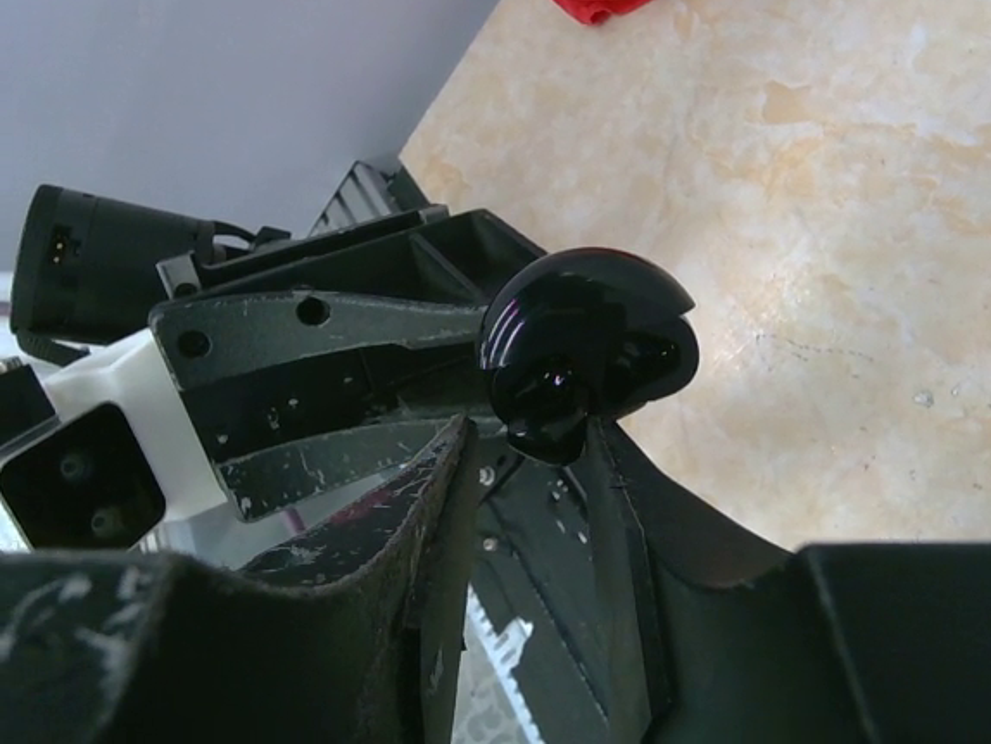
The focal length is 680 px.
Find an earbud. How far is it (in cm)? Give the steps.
Location: (584, 337)
Endpoints: (492, 403), (675, 279)
Size in the image = sqrt((675 - 492)**2 + (403 - 279)**2) = 221 px
Real size ~ 4.6 cm
Depth = focal length * real size / size in the image = 680 * 4.6 / 221 = 14.2 cm
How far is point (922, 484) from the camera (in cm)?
33.8
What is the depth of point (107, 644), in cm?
3.0
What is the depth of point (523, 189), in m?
0.56
